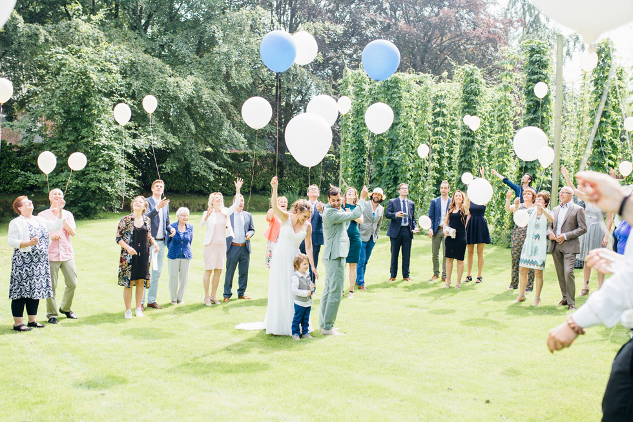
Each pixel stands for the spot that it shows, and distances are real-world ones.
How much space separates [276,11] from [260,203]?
10450 mm

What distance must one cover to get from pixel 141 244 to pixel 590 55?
213 inches

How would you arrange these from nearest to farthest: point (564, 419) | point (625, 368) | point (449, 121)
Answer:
point (625, 368) < point (564, 419) < point (449, 121)

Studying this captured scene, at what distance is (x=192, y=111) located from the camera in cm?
2053

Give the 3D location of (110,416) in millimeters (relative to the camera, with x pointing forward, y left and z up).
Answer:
(3709, 1494, -1487)

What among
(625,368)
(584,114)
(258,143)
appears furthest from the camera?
(258,143)

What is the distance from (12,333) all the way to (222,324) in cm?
232

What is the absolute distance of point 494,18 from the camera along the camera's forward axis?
2694cm

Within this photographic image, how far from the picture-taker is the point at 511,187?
881 centimetres

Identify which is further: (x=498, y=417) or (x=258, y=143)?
(x=258, y=143)

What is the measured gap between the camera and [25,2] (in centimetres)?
1908

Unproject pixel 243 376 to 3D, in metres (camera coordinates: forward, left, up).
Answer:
(4.53, 0.64, -1.46)

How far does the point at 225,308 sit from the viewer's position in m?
7.20

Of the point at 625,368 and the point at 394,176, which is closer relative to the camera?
the point at 625,368

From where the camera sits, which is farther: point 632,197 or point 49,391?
point 49,391

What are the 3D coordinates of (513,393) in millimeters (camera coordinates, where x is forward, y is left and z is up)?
(4129, -1590, -1473)

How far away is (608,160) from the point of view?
11.7 m

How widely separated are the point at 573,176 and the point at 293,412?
36.4 feet

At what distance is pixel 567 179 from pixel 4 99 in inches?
279

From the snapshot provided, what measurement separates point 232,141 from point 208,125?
122 cm

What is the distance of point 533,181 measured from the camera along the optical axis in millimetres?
12586

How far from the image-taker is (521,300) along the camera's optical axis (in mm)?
7641

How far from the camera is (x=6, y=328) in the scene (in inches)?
234
